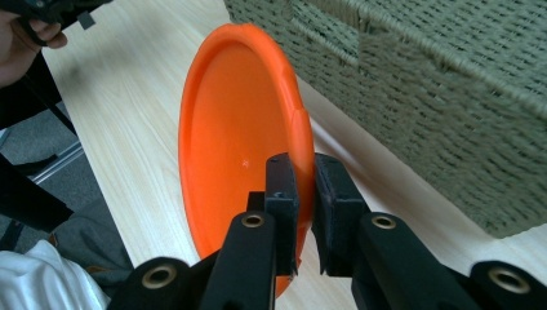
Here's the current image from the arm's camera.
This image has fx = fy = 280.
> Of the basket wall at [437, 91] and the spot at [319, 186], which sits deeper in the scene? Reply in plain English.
The basket wall at [437, 91] is further.
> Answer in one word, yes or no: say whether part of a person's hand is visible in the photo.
Yes
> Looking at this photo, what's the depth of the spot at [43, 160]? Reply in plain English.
It's roughly 1.277 metres from the lens.
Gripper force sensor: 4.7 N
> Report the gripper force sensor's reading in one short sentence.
The gripper force sensor reads 4.7 N.
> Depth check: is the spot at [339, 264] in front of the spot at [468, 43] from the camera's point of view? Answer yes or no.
Yes.
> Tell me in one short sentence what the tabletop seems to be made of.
The tabletop seems to be made of light-coloured wood or a wood-look laminate.
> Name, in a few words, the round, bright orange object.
An orange plate or shallow dish
